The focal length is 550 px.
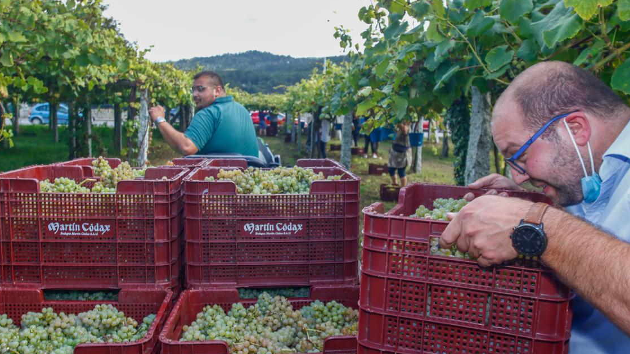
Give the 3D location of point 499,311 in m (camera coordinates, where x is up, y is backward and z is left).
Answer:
(-0.43, -1.76, -0.60)

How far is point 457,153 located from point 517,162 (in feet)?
20.2

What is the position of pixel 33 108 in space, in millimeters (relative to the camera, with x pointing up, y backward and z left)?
(5155, -41122, 21057)

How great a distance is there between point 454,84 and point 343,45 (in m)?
2.25

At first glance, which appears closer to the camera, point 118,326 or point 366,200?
point 118,326

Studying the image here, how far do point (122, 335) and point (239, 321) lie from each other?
0.56 m

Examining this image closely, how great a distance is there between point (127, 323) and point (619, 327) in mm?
2159

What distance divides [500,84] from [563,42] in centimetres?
98

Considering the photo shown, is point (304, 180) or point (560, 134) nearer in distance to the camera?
point (560, 134)

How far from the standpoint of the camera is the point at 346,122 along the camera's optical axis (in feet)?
44.5

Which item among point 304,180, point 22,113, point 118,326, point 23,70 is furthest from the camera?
point 22,113

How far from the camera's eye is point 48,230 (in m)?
2.82

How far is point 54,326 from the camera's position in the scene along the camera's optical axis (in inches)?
106

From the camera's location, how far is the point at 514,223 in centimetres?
163

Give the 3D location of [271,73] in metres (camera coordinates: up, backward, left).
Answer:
(11.83, -62.39, 4.97)

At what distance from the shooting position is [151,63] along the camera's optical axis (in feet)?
44.5

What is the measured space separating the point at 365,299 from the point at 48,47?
17.8 feet

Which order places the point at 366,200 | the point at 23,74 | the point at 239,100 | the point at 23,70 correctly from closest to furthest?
1. the point at 23,74
2. the point at 23,70
3. the point at 366,200
4. the point at 239,100

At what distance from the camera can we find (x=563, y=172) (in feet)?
6.30

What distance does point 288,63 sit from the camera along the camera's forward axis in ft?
216

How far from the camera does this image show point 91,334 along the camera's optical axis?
2660mm

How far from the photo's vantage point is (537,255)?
1.60 meters

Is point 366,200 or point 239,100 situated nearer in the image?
point 366,200
